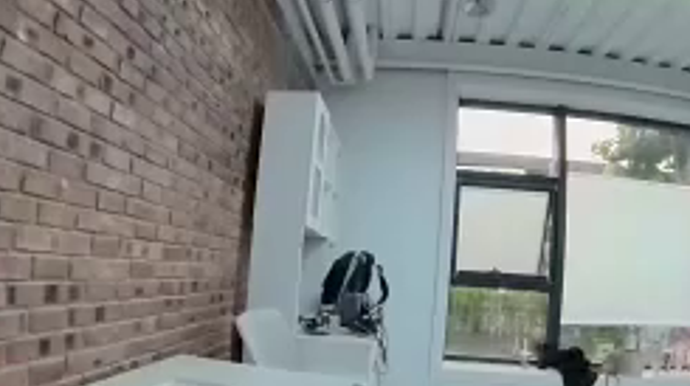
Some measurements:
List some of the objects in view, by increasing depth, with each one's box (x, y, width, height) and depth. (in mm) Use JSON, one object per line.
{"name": "white cabinet", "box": [248, 90, 93, 231], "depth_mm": 1929}
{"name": "black backpack", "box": [321, 251, 68, 81], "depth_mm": 2206}

